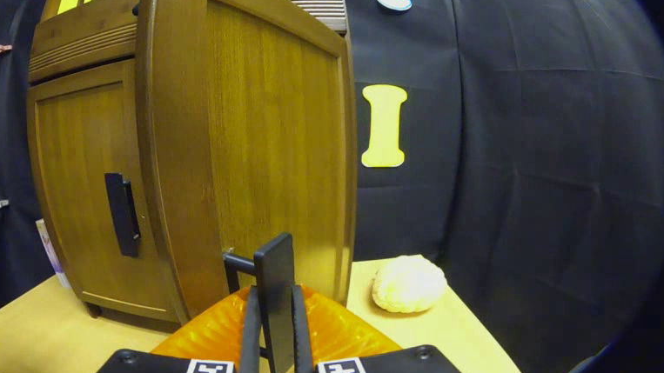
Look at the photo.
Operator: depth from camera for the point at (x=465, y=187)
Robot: Its depth is about 107.4 cm.
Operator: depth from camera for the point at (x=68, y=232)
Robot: Its depth is about 32.6 cm.
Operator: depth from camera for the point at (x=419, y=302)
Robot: Its depth is about 58.4 cm.
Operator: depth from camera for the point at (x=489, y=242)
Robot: Its depth is about 96.3 cm.
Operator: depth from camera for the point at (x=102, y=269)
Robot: Its depth is about 36.2 cm.
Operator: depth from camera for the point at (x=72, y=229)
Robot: Its depth is about 32.6 cm.
